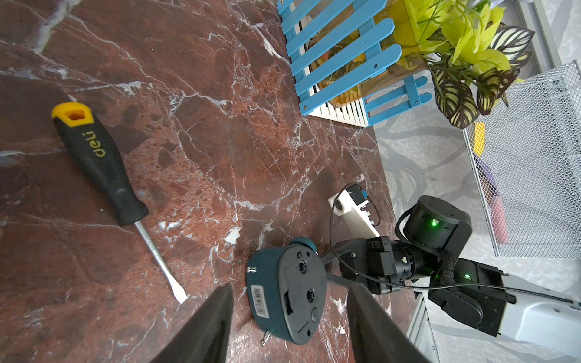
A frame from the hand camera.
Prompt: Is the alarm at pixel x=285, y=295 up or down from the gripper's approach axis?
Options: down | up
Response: down

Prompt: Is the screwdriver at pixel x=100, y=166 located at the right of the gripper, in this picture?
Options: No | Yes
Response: No

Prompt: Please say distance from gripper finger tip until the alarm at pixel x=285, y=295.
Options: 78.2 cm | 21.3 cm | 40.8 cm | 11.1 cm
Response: 11.1 cm

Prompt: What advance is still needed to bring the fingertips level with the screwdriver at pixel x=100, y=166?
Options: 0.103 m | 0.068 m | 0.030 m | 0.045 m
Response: 0.068 m

